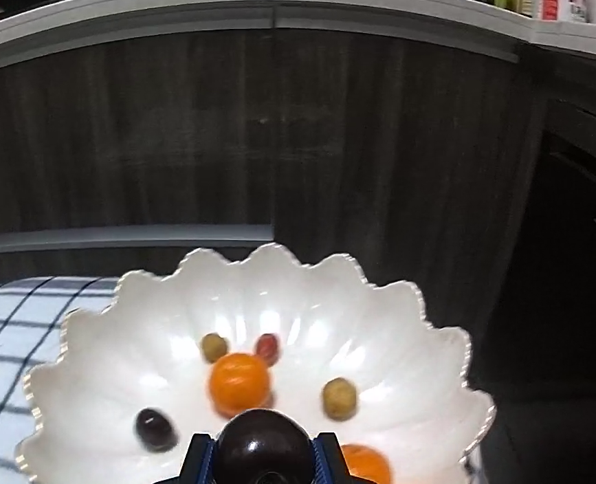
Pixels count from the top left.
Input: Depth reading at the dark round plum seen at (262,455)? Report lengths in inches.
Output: 3.8 inches.
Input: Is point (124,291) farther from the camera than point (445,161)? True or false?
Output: False.
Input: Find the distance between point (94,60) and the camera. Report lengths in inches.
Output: 21.3 inches.
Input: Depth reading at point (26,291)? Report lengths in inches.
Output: 16.2 inches.
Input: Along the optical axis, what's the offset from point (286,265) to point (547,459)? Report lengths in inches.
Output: 4.7 inches.
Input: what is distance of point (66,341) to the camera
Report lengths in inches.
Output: 10.3 inches.
